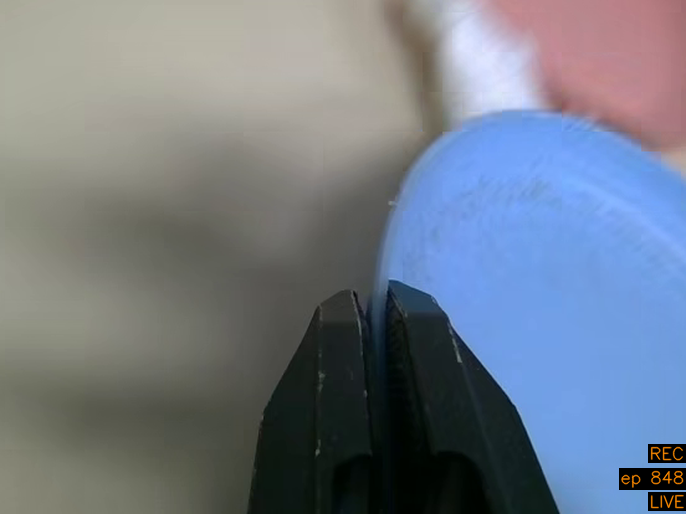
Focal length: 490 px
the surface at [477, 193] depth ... 15.2 centimetres.
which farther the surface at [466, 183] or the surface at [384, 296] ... The surface at [466, 183].
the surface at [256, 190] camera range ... 15.9 centimetres.
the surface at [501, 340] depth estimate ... 13.7 centimetres.
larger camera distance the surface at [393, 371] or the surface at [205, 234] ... The surface at [205, 234].
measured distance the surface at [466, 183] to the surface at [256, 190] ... 6.5 centimetres.
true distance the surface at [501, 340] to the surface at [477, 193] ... 4.5 centimetres.
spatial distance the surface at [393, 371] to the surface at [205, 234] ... 8.7 centimetres.
